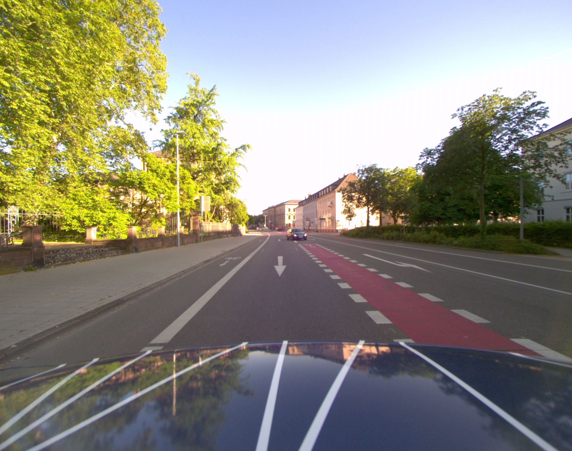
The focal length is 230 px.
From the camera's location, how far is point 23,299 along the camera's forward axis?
16.5ft

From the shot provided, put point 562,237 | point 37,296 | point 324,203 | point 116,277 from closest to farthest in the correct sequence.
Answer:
point 37,296, point 116,277, point 562,237, point 324,203

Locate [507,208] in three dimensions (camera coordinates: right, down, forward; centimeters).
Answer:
(2330, -178, 2389)

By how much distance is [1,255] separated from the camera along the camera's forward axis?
6.59m

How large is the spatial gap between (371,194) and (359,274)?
26548mm

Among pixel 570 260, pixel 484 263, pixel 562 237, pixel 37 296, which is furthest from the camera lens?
pixel 562 237

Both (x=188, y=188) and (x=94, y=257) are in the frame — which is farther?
(x=188, y=188)

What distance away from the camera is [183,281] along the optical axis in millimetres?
7180

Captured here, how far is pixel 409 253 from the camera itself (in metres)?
13.4

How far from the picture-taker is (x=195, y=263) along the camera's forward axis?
10140 mm

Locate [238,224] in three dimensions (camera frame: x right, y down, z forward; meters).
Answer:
(-8.33, -0.16, 39.90)

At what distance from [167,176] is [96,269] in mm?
9860

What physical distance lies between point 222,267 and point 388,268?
6.62 m

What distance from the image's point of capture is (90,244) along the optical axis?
40.0 feet

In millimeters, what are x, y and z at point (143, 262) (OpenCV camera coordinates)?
(-6421, 1659, 10158)

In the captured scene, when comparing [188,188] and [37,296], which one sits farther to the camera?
[188,188]

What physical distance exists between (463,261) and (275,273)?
8558 mm

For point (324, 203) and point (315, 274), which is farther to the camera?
point (324, 203)

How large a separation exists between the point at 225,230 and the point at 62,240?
17633 millimetres

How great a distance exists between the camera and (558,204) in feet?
92.1

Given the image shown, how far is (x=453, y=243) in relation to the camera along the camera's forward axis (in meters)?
17.7

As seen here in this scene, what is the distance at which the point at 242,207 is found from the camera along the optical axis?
36.1 m

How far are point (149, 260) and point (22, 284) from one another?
4498 millimetres
